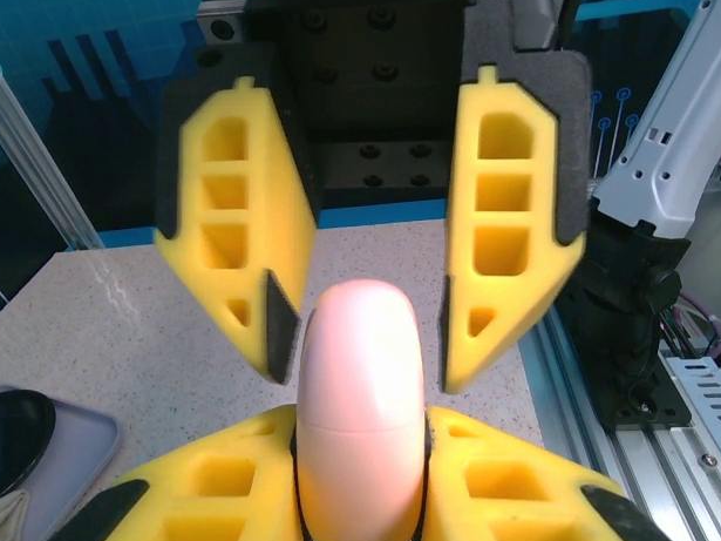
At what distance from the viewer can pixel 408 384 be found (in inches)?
2.64

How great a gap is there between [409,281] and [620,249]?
0.849 feet

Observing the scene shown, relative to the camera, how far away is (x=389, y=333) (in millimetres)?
70

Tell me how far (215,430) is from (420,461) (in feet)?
1.40

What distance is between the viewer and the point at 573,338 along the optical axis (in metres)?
0.46

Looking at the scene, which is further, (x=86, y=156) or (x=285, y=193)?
(x=86, y=156)

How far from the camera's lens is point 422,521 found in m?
0.07

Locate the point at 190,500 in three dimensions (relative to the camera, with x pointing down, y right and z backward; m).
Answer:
(0.029, -0.022, -0.058)

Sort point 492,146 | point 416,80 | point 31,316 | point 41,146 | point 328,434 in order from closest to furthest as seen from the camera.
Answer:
point 328,434 → point 492,146 → point 416,80 → point 31,316 → point 41,146

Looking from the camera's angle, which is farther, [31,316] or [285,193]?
[31,316]

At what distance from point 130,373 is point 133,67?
0.42 metres

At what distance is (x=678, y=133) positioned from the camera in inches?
12.61

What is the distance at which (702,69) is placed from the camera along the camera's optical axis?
0.30 m

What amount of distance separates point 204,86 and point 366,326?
70mm

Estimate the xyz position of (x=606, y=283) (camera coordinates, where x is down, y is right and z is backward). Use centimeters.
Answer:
(1.0, 19.8, -36.7)

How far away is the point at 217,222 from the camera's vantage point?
3.82 inches

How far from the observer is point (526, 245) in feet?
0.30
